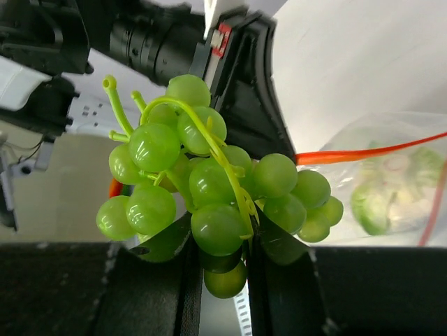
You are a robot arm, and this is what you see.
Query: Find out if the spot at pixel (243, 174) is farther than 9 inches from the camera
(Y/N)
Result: N
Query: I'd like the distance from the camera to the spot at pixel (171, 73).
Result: around 8 inches
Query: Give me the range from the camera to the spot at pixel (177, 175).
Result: around 5 inches
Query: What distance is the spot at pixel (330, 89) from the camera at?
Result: around 19 inches
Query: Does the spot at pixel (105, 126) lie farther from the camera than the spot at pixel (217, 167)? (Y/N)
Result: Y
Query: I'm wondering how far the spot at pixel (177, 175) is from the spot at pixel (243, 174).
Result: around 1 inch
